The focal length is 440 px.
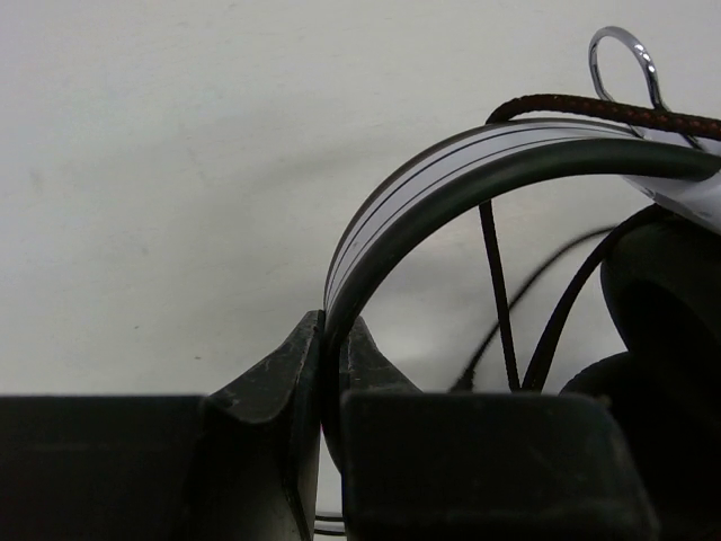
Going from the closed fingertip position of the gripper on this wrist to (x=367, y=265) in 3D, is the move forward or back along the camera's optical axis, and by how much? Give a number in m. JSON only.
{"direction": "back", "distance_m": 0.040}

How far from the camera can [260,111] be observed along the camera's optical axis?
30.8cm

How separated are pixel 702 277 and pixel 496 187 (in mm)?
70

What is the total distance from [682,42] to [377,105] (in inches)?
8.66

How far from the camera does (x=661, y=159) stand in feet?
0.328

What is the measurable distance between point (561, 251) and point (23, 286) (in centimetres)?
37.2

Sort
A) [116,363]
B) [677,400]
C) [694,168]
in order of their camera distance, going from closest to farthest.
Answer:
[694,168] → [677,400] → [116,363]

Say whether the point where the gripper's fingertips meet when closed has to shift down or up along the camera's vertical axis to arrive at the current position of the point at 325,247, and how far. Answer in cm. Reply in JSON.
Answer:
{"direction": "up", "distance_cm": 3.5}

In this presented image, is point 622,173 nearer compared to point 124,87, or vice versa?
point 622,173

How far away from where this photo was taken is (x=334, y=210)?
304 mm

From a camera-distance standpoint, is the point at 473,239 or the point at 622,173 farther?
the point at 473,239

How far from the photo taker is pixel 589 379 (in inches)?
7.68

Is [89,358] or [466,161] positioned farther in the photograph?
[89,358]

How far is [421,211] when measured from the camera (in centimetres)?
10.5

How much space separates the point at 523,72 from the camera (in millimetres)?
309

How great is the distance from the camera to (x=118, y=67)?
1.017 ft

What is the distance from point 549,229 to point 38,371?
363mm

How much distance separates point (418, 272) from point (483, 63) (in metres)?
0.154

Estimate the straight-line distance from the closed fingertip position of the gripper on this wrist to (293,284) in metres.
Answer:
0.156

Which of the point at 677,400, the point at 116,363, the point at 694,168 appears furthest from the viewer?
the point at 116,363

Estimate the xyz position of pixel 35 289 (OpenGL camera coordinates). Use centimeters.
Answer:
(-21.9, -1.0, -30.2)

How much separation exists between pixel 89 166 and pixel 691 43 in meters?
0.432

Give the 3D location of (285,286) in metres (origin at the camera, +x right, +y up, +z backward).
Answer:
(-0.045, -0.008, -0.302)

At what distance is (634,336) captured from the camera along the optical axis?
0.160m

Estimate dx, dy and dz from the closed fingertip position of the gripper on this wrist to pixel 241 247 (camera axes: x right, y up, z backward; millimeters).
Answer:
(-70, 35, -154)

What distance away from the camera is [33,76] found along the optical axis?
0.310 metres

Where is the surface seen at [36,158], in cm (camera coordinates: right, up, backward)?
(-22.1, 8.2, -30.7)
